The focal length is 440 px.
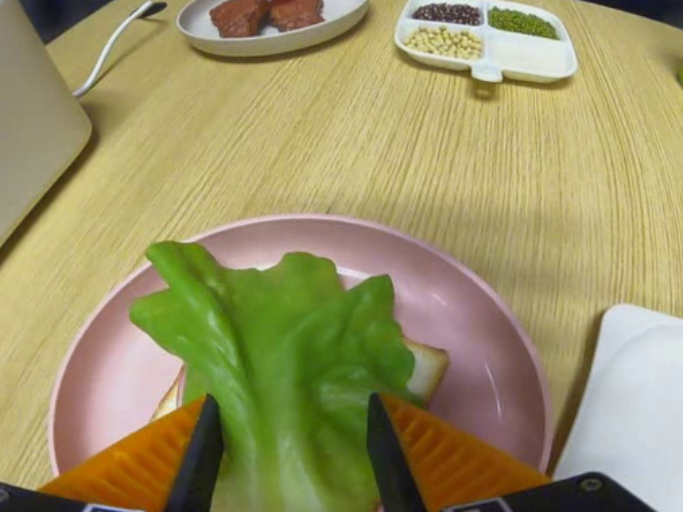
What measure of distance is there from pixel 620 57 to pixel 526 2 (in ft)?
0.502

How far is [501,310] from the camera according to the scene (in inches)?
6.50

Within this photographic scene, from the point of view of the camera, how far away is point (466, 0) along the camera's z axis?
1.222ft

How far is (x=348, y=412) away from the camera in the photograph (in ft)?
0.449

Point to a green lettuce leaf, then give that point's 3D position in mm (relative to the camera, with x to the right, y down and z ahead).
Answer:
(287,368), at (-16, 41, 135)

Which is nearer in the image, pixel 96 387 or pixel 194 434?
pixel 194 434

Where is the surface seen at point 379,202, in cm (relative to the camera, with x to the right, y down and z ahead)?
(2.2, -3.4, 24.6)

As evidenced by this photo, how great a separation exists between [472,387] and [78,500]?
0.482 ft

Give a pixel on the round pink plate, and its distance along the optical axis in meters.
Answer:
(469,301), 0.178 meters

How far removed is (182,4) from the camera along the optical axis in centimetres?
47.9

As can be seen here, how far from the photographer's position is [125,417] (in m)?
0.167

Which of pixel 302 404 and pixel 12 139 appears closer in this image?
pixel 302 404

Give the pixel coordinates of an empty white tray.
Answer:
(678, 410)

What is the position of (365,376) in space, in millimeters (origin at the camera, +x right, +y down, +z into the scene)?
(9, 47, 144)

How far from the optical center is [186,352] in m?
0.138

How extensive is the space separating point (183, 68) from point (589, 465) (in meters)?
0.450

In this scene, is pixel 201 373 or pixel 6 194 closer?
pixel 201 373

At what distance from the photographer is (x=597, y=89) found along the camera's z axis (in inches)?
11.53

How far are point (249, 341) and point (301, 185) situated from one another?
0.145 metres

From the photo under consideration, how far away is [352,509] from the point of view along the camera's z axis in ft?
0.373
